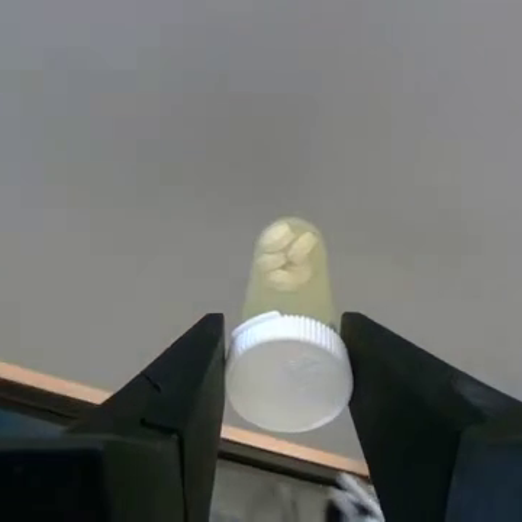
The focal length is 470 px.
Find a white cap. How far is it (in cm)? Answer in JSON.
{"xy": [289, 371], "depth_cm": 9.2}
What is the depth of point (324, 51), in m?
0.141
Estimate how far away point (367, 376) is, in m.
0.088
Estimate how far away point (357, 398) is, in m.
0.094
